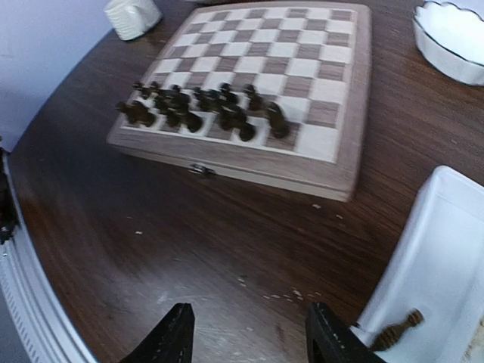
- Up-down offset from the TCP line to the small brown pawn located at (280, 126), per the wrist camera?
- up 4.3 centimeters
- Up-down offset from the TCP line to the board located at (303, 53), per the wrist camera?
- up 11.3 centimeters
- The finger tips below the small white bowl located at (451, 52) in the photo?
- yes
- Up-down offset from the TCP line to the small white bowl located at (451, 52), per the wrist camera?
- up 13.6 centimeters
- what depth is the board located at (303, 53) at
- about 26.1 centimeters
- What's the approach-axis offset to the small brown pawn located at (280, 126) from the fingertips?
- about 14.8 centimeters
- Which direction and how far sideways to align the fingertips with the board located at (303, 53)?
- right 6.3 centimeters
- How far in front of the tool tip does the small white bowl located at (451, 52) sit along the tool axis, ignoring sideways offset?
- about 16.8 centimeters
